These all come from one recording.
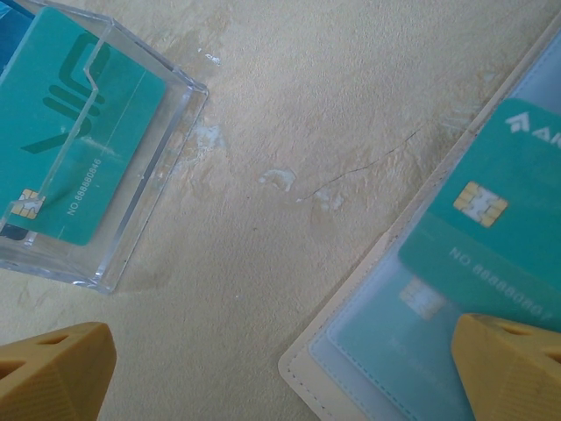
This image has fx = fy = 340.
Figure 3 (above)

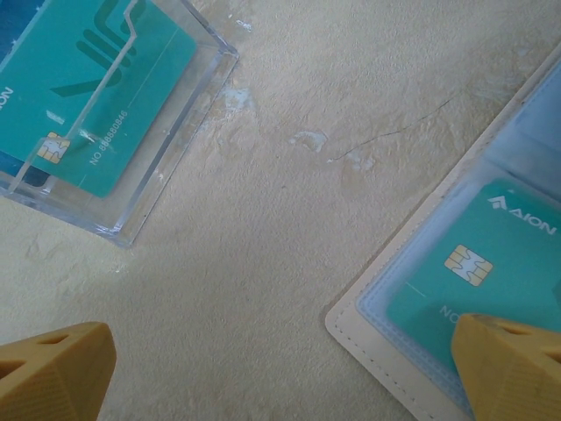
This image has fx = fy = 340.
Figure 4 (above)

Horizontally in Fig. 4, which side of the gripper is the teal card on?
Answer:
left
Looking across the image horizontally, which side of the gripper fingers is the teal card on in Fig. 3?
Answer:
right
